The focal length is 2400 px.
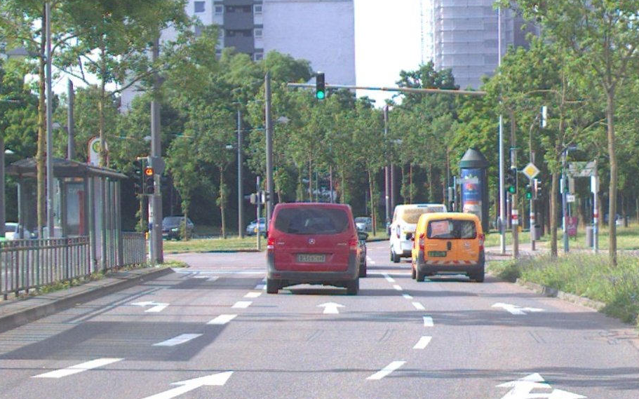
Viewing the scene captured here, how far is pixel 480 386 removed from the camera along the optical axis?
2148 centimetres

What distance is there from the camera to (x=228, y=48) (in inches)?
2463

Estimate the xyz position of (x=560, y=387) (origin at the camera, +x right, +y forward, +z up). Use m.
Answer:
(2.16, 21.53, -1.68)

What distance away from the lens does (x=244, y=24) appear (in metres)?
63.3

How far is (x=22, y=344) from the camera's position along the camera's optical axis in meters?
27.8

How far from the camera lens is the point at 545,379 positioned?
885 inches

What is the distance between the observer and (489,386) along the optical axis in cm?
2118

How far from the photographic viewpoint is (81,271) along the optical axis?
1833 inches

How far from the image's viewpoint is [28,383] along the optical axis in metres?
21.7

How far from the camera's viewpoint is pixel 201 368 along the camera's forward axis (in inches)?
947

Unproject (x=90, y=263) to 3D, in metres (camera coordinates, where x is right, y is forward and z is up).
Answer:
(-4.59, 48.16, -1.26)

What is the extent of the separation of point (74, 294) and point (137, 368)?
56.3 ft

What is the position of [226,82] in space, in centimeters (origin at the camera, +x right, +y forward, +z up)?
(-247, 6409, 309)
